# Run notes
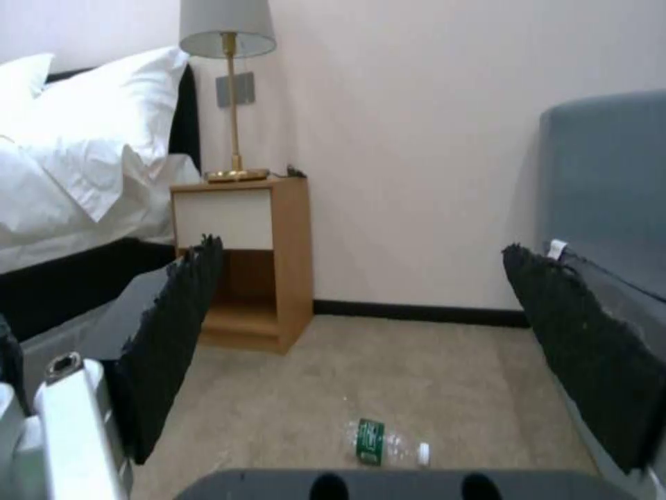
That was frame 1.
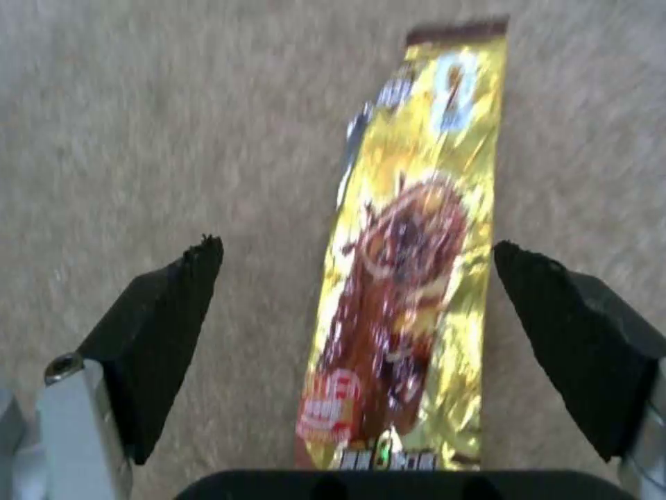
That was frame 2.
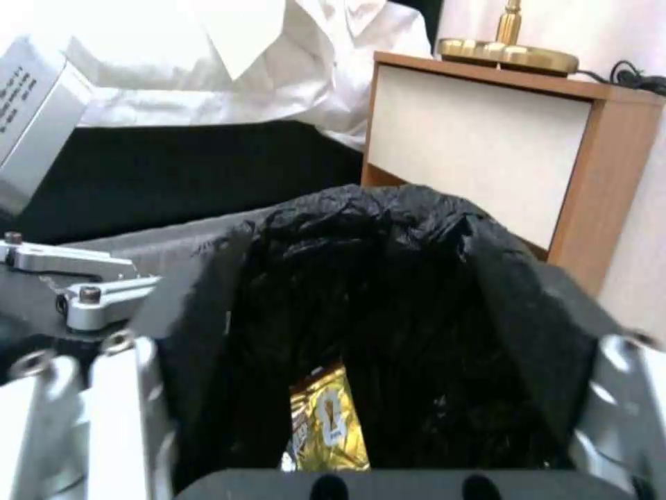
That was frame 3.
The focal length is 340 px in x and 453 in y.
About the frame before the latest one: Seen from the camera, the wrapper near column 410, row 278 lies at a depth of 0.15 meters.
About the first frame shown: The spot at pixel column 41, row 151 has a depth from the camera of 0.82 meters.
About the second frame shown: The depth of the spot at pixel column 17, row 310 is 0.16 meters.
